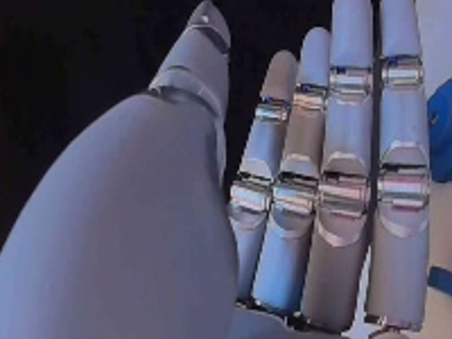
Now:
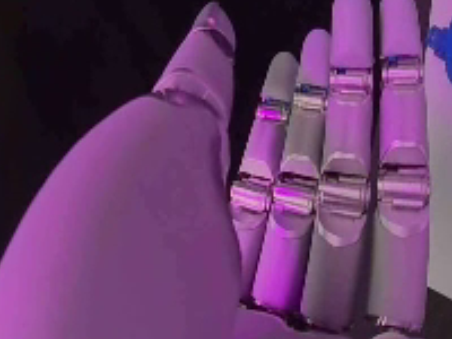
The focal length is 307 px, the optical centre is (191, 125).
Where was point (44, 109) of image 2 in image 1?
[19, 135]
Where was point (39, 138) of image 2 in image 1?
[13, 164]
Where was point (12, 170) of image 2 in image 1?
out of view
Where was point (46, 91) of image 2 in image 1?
[21, 117]
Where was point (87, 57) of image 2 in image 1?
[63, 86]
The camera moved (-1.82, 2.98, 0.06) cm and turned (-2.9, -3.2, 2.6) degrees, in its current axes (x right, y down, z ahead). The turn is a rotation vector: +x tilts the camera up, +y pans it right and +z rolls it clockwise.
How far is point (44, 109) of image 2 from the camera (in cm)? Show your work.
In image 1: (19, 135)
Lens distortion: too large to triangulate
Depth by eye ≈ 62.7 cm
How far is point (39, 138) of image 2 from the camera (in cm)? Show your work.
In image 1: (13, 164)
Lens distortion: too large to triangulate
Depth by eye ≈ 62.0 cm
